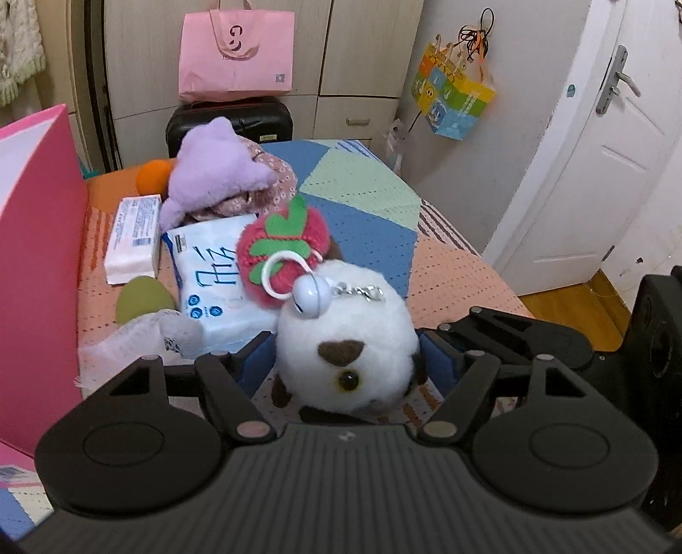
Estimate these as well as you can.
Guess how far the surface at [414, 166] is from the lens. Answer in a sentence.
It's 112.9 cm away.
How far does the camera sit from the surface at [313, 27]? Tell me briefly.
Somewhere near 78.8 cm.
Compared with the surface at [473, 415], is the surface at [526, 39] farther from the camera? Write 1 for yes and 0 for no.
1
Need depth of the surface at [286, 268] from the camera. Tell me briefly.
16.0 cm from the camera.
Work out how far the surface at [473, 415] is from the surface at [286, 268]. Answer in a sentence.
They're about 11.9 cm apart.
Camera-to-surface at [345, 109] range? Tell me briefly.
Maybe 106.6 cm.
